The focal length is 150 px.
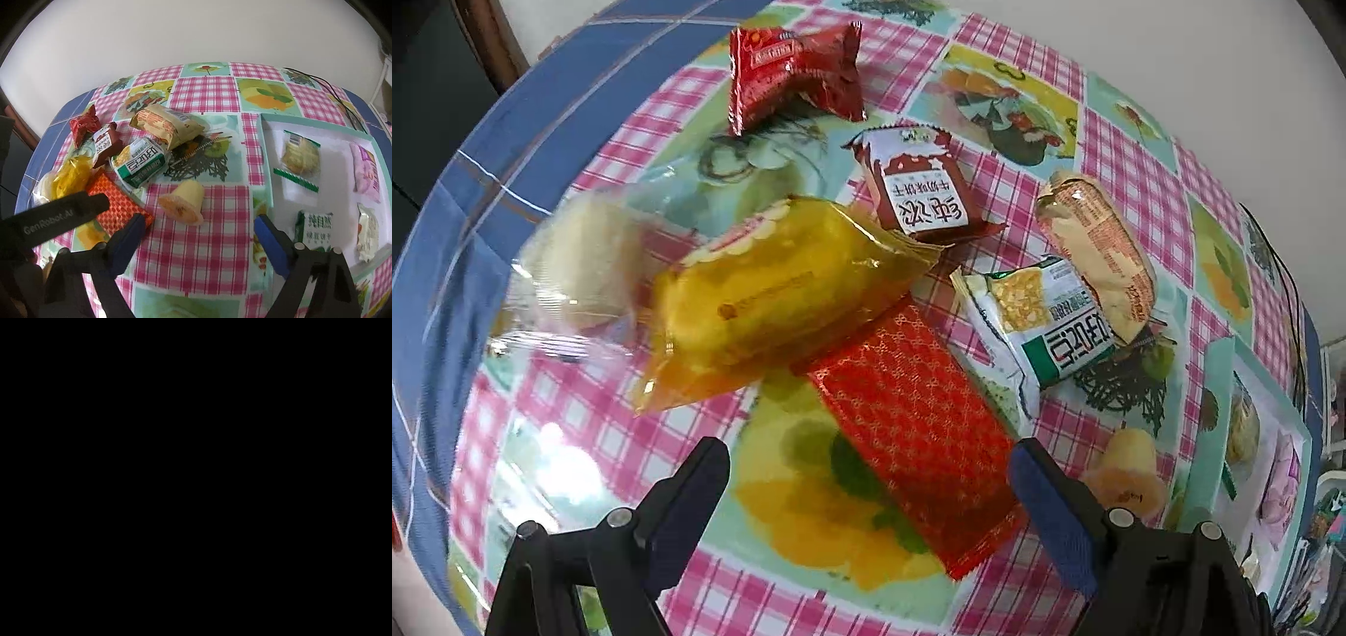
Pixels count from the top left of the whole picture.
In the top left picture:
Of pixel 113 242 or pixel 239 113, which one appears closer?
pixel 113 242

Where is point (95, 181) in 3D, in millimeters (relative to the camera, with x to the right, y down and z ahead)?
(-147, 12, 179)

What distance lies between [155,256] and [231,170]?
13.1 cm

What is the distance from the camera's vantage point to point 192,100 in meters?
0.24

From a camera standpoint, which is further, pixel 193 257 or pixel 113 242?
pixel 193 257

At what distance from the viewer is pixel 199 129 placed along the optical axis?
0.655ft

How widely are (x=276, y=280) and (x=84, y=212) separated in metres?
0.18

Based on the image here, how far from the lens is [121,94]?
0.30 metres

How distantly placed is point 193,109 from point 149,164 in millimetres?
125

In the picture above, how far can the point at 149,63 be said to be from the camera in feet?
1.07

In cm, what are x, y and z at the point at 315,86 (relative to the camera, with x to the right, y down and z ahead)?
(29.3, -21.6, 24.7)

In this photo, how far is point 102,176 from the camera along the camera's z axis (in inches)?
7.21

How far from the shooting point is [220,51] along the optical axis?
0.29m

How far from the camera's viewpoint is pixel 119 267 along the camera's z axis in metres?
0.06

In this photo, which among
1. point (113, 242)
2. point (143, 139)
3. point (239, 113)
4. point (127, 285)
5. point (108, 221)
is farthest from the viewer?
point (239, 113)

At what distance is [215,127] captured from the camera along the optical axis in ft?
0.69

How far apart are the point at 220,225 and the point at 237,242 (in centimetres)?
2.6
